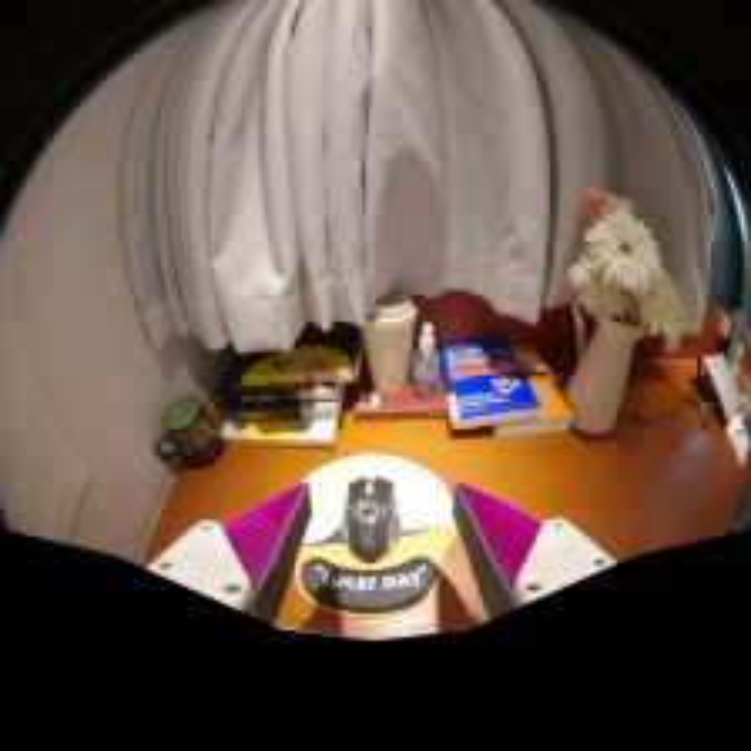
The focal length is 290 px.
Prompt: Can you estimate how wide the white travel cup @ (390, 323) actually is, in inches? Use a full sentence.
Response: The breadth of the white travel cup @ (390, 323) is about 2.7 inches.

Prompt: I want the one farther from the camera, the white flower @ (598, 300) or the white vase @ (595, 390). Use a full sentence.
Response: Between the white flower @ (598, 300) and the white vase @ (595, 390), the more distant from the lens is the white vase.

